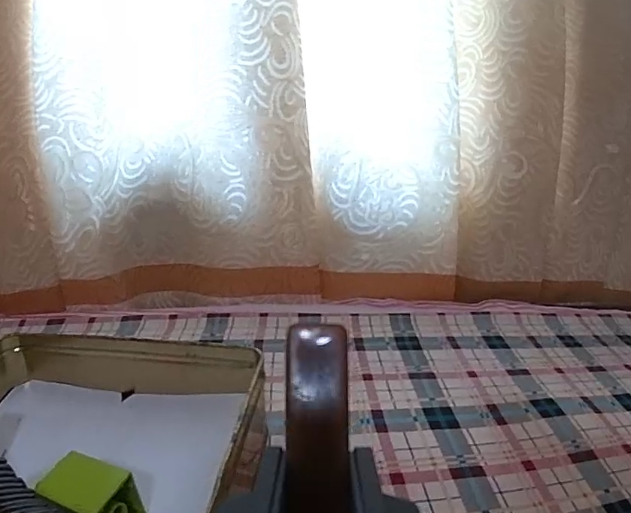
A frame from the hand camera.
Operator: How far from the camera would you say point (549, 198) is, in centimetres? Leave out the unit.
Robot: 44.9
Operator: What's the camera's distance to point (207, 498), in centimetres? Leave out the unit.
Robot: 19.3
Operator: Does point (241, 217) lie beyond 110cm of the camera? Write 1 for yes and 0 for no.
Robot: 0
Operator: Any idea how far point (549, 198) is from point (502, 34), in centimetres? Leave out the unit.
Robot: 18.0
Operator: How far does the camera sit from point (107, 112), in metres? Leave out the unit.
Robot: 0.396
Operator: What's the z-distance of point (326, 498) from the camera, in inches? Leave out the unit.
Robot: 3.9
